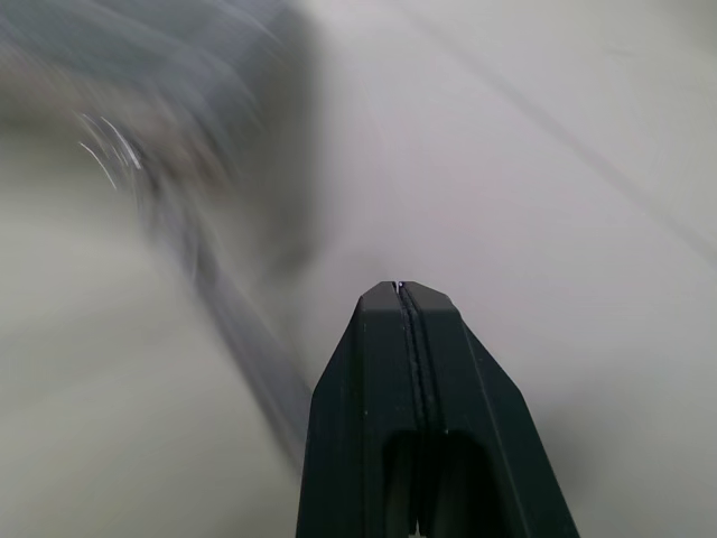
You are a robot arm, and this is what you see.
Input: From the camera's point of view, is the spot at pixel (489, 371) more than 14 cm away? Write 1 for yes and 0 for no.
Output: 0
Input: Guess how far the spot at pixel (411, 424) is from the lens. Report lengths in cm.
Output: 5.7 cm.
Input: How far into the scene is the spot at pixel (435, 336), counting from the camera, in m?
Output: Close to 0.069 m.
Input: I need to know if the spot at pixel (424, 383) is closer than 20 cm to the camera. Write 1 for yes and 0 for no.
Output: 1
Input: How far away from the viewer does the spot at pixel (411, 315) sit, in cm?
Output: The spot at pixel (411, 315) sits about 7.4 cm away.
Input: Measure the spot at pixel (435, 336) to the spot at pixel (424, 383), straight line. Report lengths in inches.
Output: 0.4 in or so.
